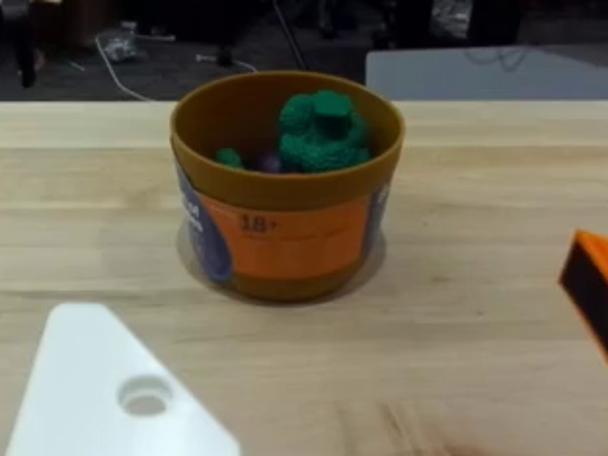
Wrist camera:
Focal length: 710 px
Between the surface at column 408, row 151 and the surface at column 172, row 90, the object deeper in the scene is the surface at column 172, row 90.
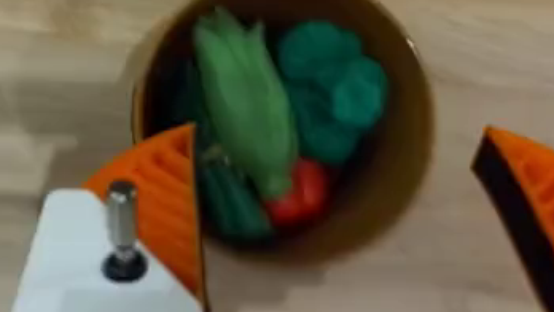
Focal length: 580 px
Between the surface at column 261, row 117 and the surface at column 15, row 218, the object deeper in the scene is the surface at column 15, row 218.
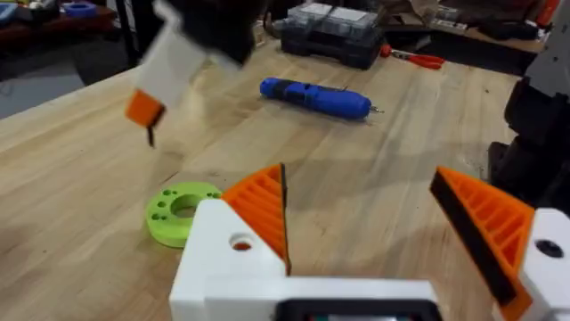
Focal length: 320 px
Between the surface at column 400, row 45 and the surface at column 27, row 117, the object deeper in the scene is the surface at column 400, row 45.
